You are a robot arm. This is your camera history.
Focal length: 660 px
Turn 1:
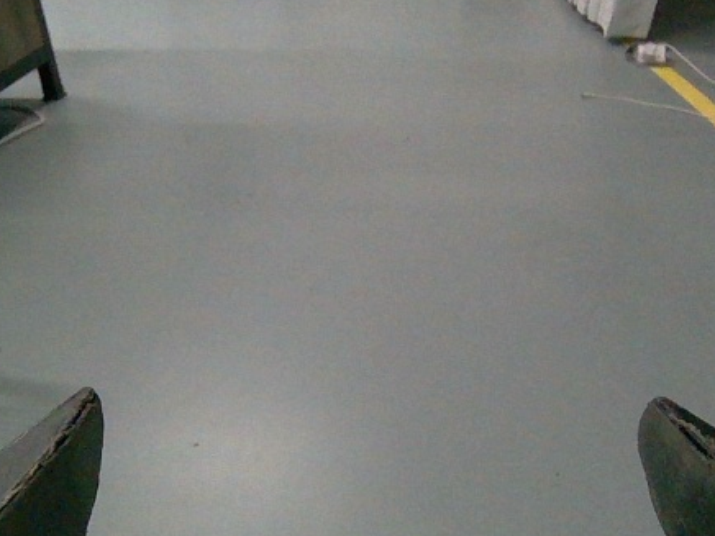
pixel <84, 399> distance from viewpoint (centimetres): 9
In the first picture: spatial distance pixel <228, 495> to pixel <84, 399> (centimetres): 66
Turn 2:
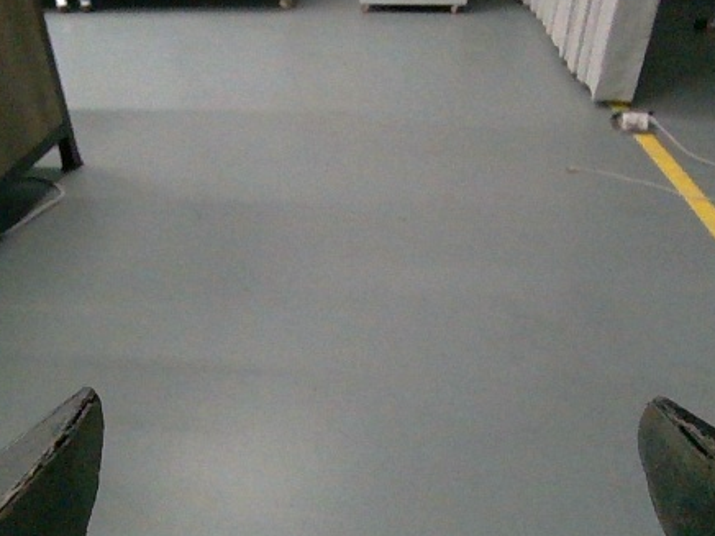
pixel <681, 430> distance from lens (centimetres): 9
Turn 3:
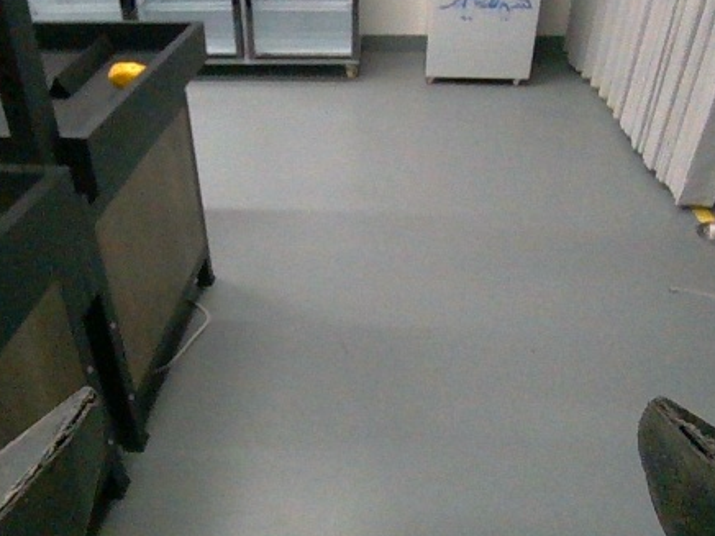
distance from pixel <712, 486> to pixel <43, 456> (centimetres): 8
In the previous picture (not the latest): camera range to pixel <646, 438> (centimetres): 10
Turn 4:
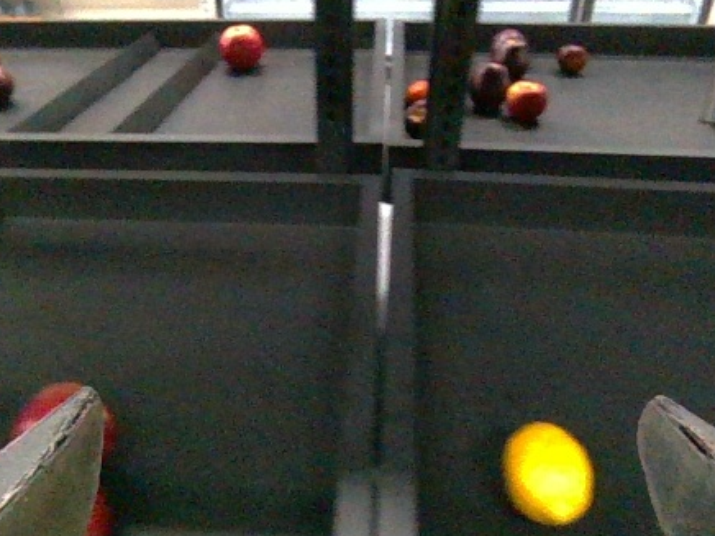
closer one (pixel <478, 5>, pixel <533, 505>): pixel <533, 505>
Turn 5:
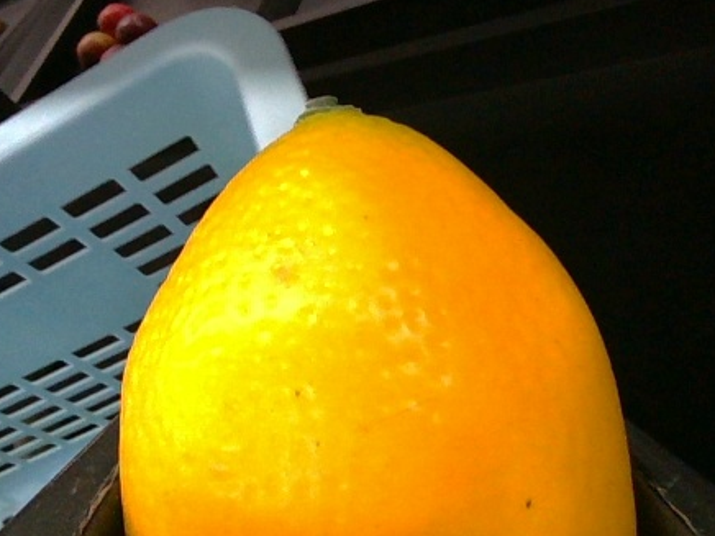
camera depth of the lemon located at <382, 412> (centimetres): 6
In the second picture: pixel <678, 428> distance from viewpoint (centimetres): 9
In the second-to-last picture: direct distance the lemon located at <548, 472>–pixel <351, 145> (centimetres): 52
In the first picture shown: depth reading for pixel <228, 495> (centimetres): 70
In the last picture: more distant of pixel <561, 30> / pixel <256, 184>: pixel <561, 30>
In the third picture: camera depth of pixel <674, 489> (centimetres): 9
